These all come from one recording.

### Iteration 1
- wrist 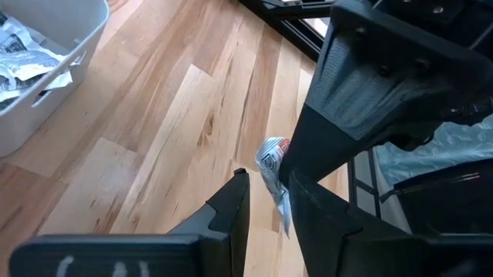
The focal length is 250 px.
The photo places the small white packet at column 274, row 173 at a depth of 12 centimeters.

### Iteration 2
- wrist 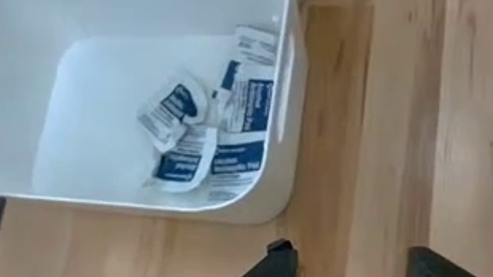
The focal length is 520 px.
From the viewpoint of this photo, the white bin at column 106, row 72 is 37 centimeters away.
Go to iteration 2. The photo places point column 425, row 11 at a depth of 32 centimeters.
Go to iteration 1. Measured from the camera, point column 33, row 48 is 20 centimeters away.
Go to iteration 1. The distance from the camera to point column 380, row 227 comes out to 6 centimeters.
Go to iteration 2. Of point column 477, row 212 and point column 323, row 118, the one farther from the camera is point column 323, row 118.
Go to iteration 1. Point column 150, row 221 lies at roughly 22 centimeters from the camera.
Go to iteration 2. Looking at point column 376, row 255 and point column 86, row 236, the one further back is point column 86, row 236.
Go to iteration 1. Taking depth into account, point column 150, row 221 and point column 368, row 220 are 21 centimeters apart.
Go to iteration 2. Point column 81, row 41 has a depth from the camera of 38 centimeters.
